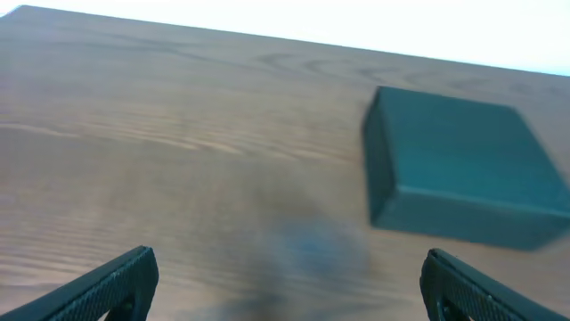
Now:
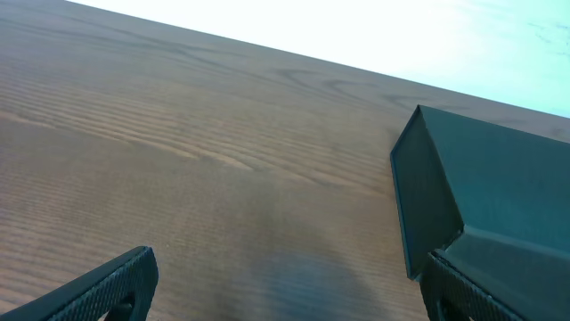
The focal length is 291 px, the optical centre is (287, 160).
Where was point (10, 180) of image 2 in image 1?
[60, 183]
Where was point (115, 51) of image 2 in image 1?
[113, 57]
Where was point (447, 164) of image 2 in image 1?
[394, 137]
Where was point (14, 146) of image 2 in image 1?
[55, 156]
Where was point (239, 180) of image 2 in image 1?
[235, 164]
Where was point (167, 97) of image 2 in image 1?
[167, 97]
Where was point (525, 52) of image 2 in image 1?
[489, 14]
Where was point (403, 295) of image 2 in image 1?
[366, 239]
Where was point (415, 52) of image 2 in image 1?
[387, 24]
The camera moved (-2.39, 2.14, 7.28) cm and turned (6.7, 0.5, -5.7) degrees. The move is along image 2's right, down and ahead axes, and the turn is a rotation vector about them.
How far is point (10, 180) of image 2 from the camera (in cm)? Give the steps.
In image 1: (60, 183)
Lens distortion: small
Without the rotation = (60, 183) rotated by (-6.7, -0.5, 5.7) degrees = (50, 195)
Parallax in x = 50 − 10 = 40 px
Pixels from centre = 50 − 287 = -237 px
Depth = (focal length × move right − pixels from centre × move ahead) ÷ parallax = (291 × (-2.39) − (-237) × 7.28) ÷ 40 = (-695.49 − (-1725.36)) ÷ 40 = 1029.87 ÷ 40 = 25.7 cm
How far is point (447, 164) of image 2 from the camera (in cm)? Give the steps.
In image 1: (394, 137)
Lens distortion: small
Without the rotation = (394, 137) rotated by (-6.7, -0.5, 5.7) degrees = (391, 182)
Parallax in x = 391 − 447 = -56 px
Pixels from centre = 391 − 287 = 104 px
Depth = (focal length × move right − pixels from centre × move ahead) ÷ parallax = (291 × (-2.39) − 104 × 7.28) ÷ (-56) = (-695.49 − 757.12) ÷ (-56) = -1452.61 ÷ (-56) = 25.9 cm
